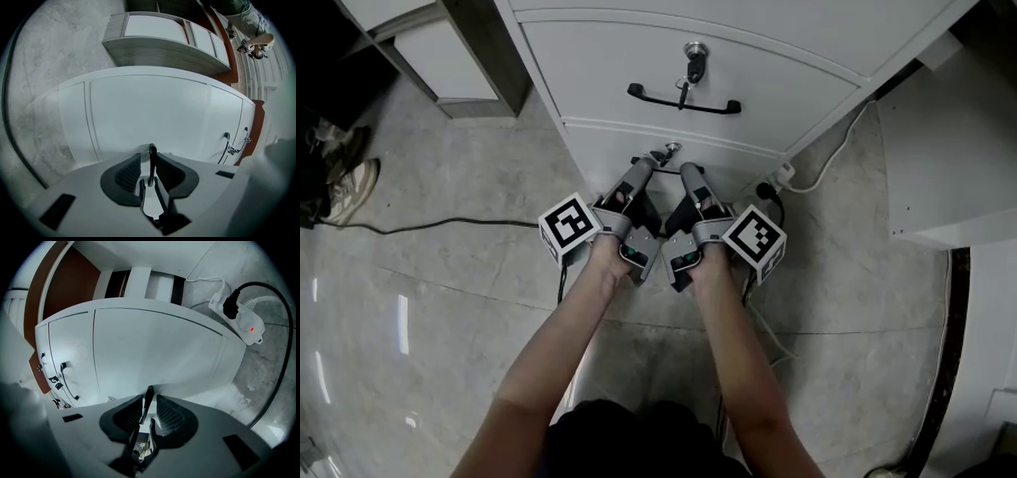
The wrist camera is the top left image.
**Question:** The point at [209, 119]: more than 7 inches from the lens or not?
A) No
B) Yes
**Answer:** A

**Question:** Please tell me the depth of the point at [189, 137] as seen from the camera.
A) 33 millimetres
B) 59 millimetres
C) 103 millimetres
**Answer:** C

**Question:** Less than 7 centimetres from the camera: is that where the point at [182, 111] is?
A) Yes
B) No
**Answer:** B

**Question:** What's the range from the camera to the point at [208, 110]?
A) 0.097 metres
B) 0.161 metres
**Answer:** A

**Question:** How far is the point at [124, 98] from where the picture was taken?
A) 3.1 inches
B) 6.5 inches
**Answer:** A

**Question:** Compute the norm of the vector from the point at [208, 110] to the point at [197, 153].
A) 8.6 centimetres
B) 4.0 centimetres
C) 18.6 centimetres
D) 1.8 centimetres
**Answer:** A

